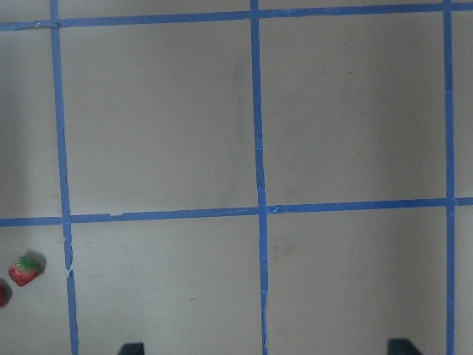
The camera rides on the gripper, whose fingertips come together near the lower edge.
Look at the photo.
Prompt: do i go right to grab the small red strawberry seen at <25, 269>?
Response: No.

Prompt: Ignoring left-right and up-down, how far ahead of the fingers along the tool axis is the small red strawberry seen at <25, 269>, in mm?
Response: 304 millimetres.

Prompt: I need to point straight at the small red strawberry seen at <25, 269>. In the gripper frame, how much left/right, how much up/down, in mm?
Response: Left 262 millimetres, down 48 millimetres.

